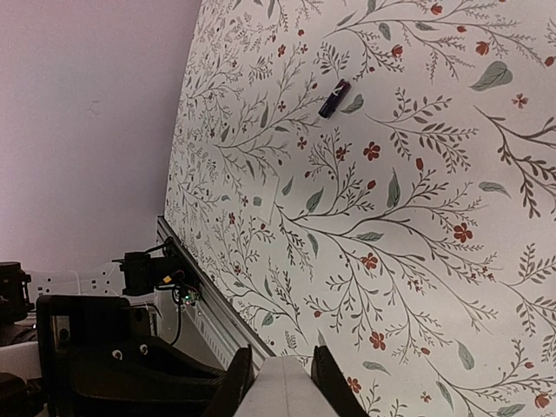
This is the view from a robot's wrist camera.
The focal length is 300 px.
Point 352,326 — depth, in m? Point 352,326 sits about 0.262 m away.
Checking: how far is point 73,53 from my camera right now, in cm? 50.6 cm or so.
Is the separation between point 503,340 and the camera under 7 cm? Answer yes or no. no
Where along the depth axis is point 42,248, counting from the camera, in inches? Approximately 23.2 in.
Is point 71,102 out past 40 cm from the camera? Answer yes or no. yes
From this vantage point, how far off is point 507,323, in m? It's 0.150 m away.
